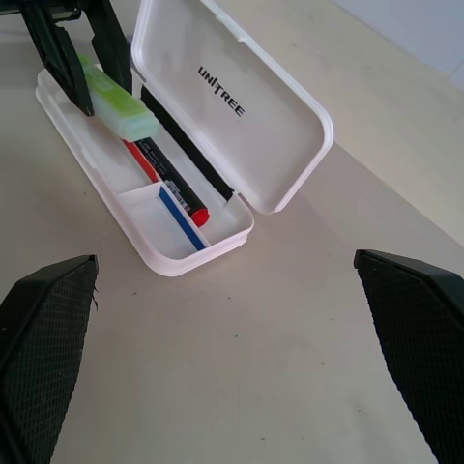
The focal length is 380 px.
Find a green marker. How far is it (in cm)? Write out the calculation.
Location: (122, 111)
Edge pixels: (98, 117), (122, 89)
Size in pixels = sqrt((122 - 98)^2 + (117 - 89)^2) = 37 px
Real size: about 2.5 cm
Distance = focal length * real size / size in pixels = 380 * 2.5 / 37 = 25.7 cm
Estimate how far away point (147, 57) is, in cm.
33.2
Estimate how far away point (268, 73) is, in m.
0.242
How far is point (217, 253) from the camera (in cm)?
26.7
